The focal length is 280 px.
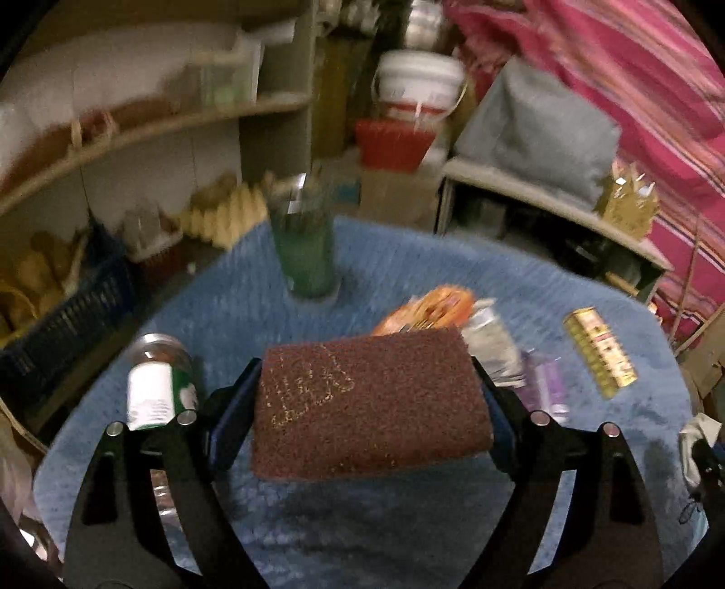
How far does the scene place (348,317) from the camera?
277 mm

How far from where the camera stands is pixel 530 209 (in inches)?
28.53

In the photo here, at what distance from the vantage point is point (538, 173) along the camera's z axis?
24.52 inches

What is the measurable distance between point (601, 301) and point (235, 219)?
73.9cm

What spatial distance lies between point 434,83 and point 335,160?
15.49 inches

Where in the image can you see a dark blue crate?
(68, 313)

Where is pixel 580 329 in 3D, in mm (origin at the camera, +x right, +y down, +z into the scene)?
(252, 47, 250)

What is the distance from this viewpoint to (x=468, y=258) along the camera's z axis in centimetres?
35.4

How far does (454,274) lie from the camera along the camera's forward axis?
33.1 cm

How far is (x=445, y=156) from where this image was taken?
0.819m

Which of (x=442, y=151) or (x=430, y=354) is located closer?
(x=430, y=354)

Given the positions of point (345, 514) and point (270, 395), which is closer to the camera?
point (270, 395)

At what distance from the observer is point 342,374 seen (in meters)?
0.099

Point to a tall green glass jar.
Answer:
(306,240)

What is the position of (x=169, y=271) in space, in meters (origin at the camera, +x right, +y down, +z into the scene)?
(-0.372, -0.034, 0.444)

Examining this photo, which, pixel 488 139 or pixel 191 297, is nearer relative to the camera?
pixel 191 297

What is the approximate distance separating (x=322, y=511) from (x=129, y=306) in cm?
44.3

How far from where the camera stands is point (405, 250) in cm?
36.3

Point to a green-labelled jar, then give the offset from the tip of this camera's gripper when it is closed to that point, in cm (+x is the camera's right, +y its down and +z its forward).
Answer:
[156, 385], offset (-13.9, 3.0, 1.2)

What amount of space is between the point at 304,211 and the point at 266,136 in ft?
2.024

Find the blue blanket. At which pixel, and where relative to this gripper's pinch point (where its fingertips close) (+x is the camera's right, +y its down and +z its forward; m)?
[253, 317], offset (-0.109, -0.006, 0.137)
